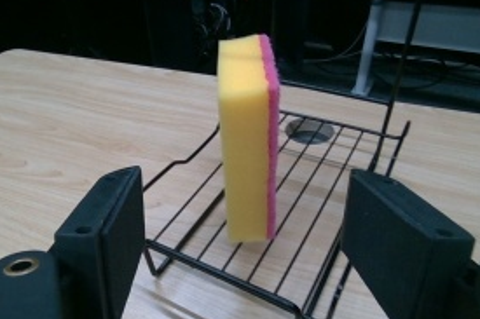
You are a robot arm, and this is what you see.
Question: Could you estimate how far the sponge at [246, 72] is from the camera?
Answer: 19.2 centimeters.

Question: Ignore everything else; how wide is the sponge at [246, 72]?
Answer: 2.7 centimeters.

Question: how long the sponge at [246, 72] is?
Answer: 12.3 centimeters.

